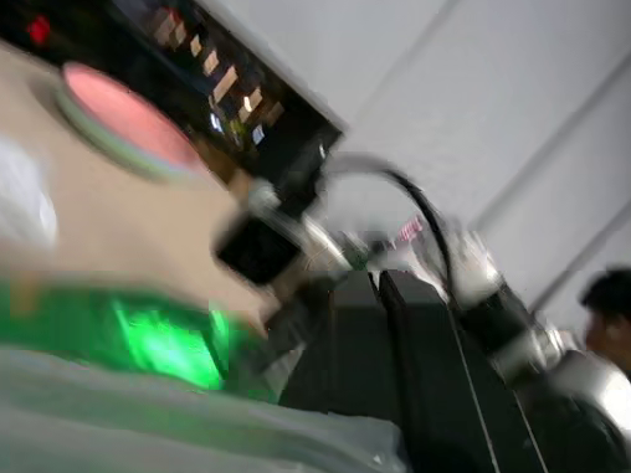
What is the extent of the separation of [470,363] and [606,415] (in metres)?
0.272

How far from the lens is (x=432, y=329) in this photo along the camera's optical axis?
0.072m

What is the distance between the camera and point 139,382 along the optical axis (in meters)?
0.073

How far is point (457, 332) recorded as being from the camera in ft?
0.237

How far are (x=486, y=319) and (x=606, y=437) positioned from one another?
3.73 inches

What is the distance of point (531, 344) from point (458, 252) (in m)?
0.075

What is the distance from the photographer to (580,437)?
0.911 ft

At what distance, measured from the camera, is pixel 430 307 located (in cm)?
7.7

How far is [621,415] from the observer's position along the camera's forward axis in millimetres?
283

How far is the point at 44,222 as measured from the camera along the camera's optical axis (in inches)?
14.33

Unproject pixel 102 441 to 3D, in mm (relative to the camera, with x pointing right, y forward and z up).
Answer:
(-26, 60, -25)

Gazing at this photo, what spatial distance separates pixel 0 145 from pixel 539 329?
1.451 ft

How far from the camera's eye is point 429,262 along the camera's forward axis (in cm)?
32.7

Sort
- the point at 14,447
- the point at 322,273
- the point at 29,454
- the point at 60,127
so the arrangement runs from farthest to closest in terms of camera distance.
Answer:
the point at 60,127, the point at 322,273, the point at 14,447, the point at 29,454

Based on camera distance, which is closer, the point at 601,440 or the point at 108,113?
the point at 601,440

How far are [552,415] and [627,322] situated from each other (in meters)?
0.770

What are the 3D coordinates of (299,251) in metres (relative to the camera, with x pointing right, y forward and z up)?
(-0.008, 0.259, -0.008)

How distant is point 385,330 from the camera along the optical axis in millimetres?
74

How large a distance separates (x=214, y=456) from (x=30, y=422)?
46 mm

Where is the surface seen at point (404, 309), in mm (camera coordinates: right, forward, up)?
(14, 76, -11)

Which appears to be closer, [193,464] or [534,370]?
[193,464]

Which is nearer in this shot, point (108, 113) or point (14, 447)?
point (14, 447)

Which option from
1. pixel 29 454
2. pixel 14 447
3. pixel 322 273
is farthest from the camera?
pixel 322 273
